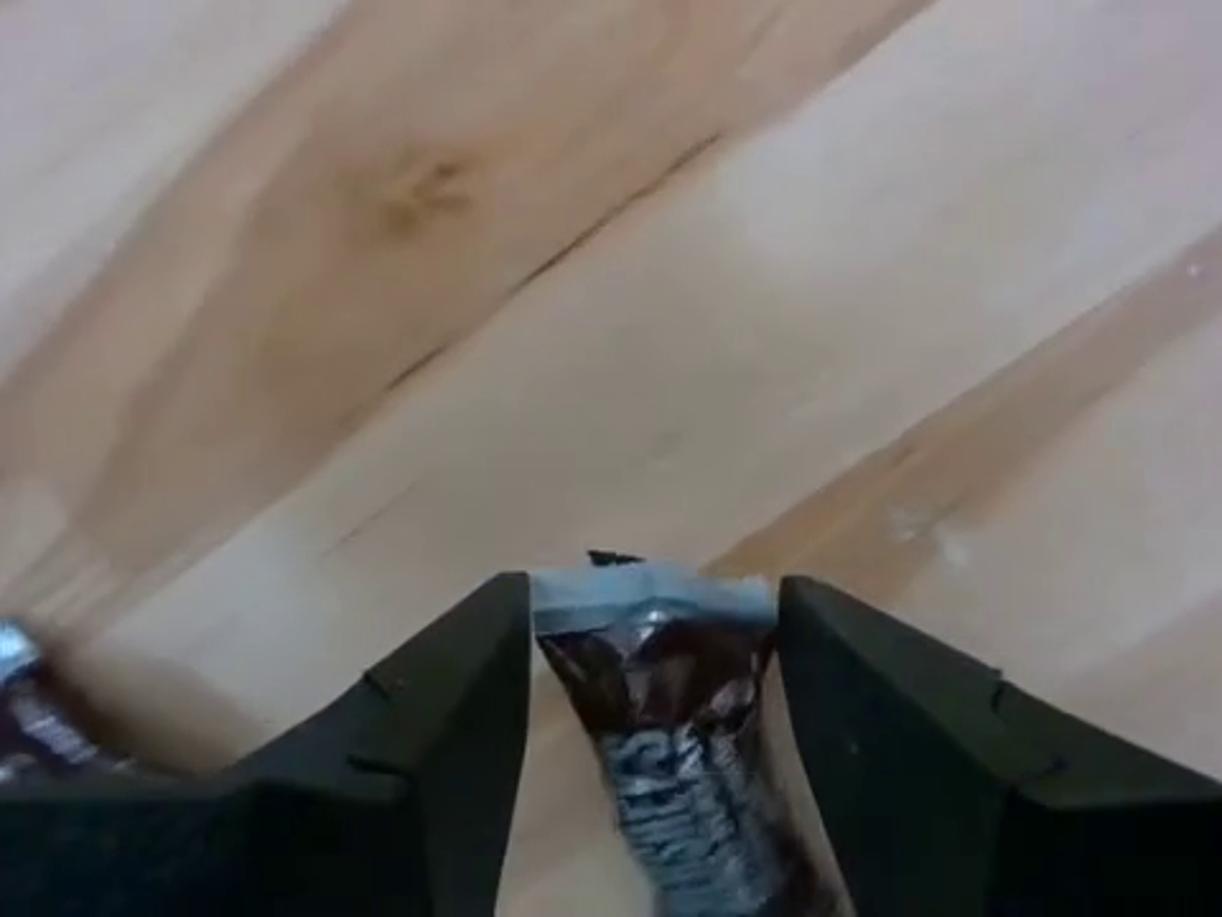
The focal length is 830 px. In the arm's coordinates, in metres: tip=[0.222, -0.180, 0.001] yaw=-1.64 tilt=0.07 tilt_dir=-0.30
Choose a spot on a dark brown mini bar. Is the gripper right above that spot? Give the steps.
Dark brown mini bar: pixel (650, 701)
Going straight down, the gripper lands at: (659, 609)
Gap right in the picture: about -0.002 m
Gap up in the picture: about -0.008 m
Picture right, in the arm's axes = (cos(yaw), sin(yaw)) = (cos(-1.64), sin(-1.64)) = (-0.069, -0.998)
Picture up, in the arm's axes = (-sin(yaw), cos(yaw)) = (0.998, -0.069)
Move = gap right * picture right + gap up * picture up = -0.002 * (-0.069, -0.998) + (-0.008) * (0.998, -0.069) = (-0.008, 0.003) m
New position = tip + move = (0.222, -0.180) + (-0.008, 0.003) = (0.214, -0.177) m
Length of the move = sqrt((-0.008)^2 + 0.003^2) = 0.009 m
Lined up (within 0.02 m)? 0.009 < 0.02, so yes
